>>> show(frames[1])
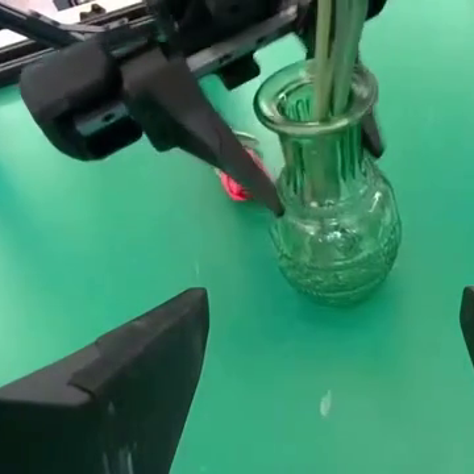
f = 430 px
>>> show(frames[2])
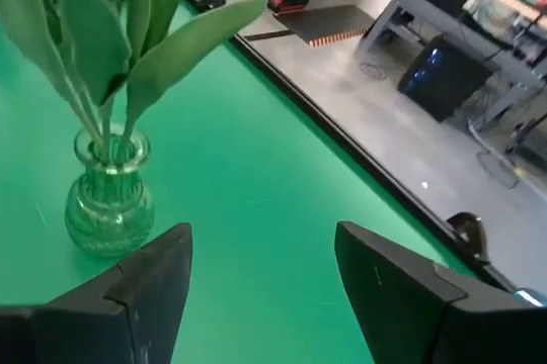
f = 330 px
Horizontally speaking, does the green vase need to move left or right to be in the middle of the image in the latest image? Right
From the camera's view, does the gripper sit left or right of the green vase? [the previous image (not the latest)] Left
